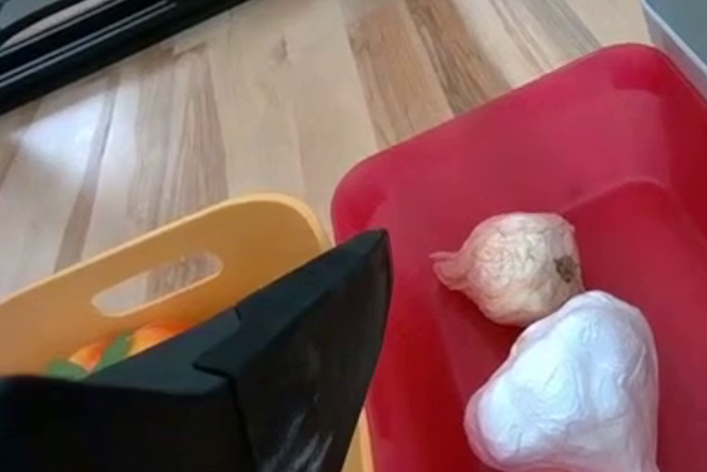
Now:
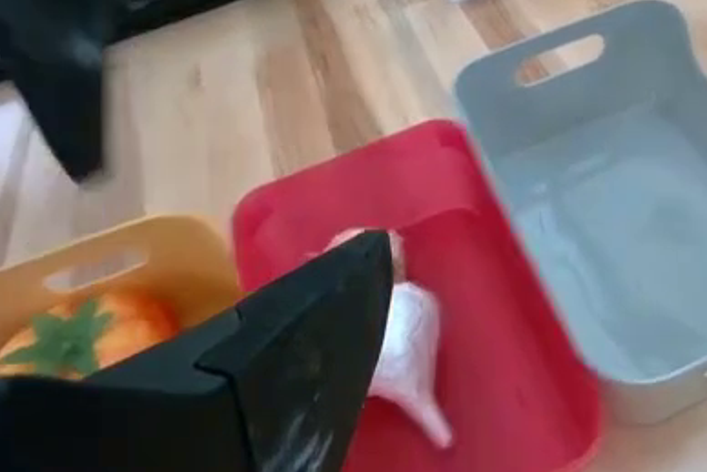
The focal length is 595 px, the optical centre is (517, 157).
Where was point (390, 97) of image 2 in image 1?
[517, 49]
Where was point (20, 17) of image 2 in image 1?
moved
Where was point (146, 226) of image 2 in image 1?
[217, 220]
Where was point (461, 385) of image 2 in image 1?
[691, 450]
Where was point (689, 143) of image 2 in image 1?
out of view
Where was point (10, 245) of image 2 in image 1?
[81, 256]
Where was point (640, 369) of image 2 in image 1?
out of view
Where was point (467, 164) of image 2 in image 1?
[659, 113]
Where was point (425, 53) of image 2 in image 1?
out of view
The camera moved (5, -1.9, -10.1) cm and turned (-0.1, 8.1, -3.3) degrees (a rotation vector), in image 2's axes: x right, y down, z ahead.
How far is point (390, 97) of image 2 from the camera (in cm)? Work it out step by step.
Match in image 1: (517, 49)
Lens distortion: small
Corrected for the turn = (517, 49) rotated by (0.1, -8.1, 3.3) degrees = (439, 45)
Shift in y = 45 - 97 = -52 px
Pixels from centre = 45 - 157 = -112 px
Depth = (focal length · move down - pixels from centre · move ahead) / shift = (595 · (-1.9) - (-112) · (-10.1)) / (-52) = (-1130.5 - 1131.2) / (-52) = -2261.7 / (-52) = 43.5 cm
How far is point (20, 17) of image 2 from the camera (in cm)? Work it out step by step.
Match in image 1: it moved, so can't triangulate
Estimated depth ≈ 14.6 cm
